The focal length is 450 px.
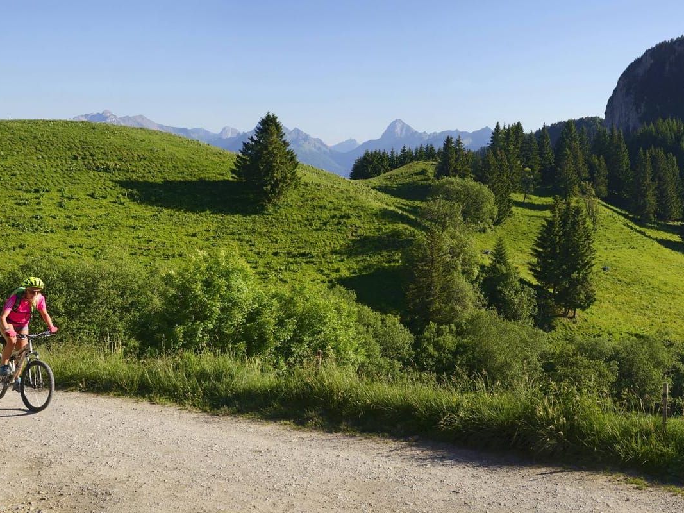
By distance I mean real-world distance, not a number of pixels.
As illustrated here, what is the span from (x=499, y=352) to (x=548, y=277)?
2568 centimetres

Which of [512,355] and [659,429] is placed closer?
[659,429]

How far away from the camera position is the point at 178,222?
5739cm

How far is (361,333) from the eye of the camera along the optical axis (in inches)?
1440

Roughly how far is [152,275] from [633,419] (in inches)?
1227

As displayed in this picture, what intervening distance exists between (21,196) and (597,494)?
222 ft

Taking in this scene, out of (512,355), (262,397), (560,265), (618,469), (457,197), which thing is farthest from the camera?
(457,197)

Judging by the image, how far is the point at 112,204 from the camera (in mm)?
59107

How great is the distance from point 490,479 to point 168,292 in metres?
21.2

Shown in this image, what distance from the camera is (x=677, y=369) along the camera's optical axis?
3806cm

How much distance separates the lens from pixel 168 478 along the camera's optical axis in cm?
599

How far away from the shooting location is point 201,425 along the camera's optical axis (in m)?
7.67

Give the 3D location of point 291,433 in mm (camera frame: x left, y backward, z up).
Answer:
(837, -7388, -2921)

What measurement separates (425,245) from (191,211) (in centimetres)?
3233

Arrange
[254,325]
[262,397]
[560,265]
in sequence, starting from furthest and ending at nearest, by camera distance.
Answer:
[560,265]
[254,325]
[262,397]

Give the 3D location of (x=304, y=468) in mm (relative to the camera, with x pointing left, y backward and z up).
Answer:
(516, -6202, -2942)

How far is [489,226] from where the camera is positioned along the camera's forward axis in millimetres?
75775

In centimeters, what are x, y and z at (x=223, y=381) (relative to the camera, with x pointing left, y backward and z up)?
(237, -895, -249)

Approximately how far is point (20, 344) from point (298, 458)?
6.60 meters

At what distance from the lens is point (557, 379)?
111ft

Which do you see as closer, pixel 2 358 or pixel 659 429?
pixel 659 429

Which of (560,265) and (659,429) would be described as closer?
(659,429)

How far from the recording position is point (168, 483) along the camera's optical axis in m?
5.85
